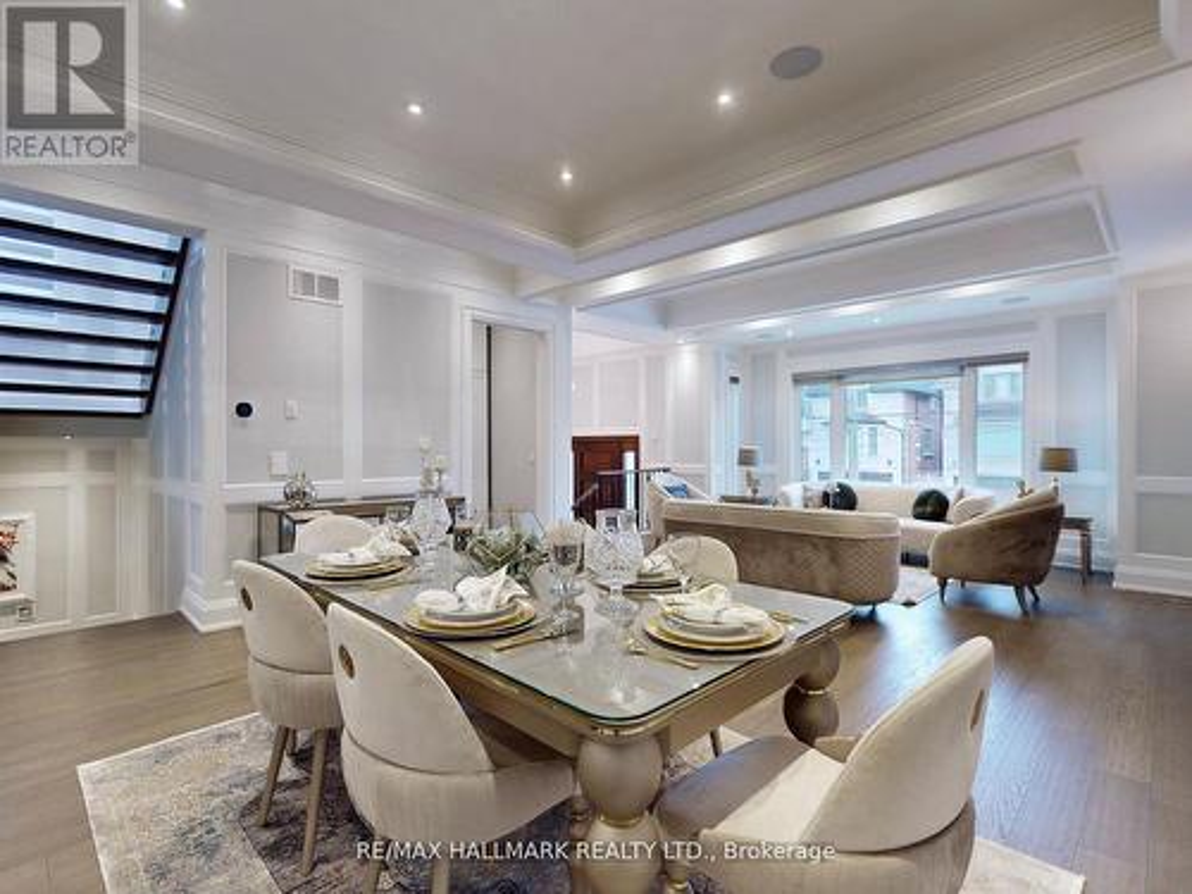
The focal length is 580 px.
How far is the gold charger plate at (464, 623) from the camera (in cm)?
145.9
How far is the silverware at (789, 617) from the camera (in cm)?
156.3
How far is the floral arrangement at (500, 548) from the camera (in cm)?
185.4
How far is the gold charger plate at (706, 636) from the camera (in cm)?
134.2
